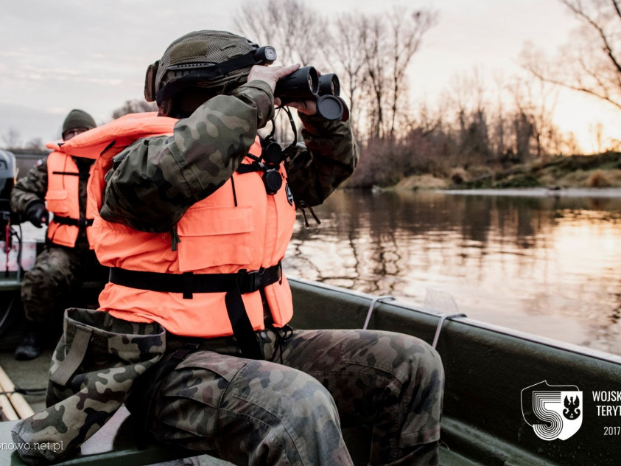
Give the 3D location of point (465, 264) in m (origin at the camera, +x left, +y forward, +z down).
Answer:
(-2.11, 8.37, 0.43)

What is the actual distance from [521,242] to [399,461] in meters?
9.40

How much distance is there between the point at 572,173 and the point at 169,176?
1160 inches

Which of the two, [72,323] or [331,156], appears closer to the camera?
[72,323]

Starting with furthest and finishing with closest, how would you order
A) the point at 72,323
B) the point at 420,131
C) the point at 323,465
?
the point at 420,131, the point at 72,323, the point at 323,465

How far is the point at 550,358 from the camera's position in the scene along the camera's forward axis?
2.01 metres

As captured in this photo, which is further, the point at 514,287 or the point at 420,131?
the point at 420,131

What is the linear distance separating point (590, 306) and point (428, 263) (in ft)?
9.50

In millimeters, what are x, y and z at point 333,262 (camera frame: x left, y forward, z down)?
(-346, 9327, 440)

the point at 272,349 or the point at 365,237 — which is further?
the point at 365,237

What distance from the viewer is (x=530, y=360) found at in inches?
81.9

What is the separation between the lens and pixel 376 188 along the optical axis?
35091mm

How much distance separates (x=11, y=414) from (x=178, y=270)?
1.63 meters

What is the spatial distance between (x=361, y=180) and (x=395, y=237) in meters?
23.9

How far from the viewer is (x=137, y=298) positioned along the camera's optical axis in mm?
1620

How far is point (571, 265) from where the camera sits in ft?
26.6

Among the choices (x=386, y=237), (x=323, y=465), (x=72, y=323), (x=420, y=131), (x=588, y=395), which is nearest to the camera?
(x=323, y=465)

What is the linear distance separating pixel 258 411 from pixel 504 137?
4120cm

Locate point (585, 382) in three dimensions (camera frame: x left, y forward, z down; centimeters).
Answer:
(-85, 191, 46)

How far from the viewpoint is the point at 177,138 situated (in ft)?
4.91

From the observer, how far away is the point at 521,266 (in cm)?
807

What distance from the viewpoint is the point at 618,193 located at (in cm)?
2317

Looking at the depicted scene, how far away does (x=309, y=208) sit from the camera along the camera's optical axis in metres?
2.22
